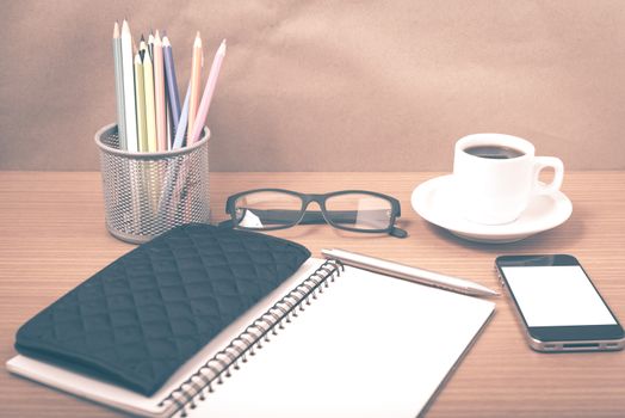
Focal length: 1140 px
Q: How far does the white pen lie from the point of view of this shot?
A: 77.5 centimeters
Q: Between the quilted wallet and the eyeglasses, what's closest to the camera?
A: the quilted wallet
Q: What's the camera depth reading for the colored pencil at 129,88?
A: 81.2 centimeters
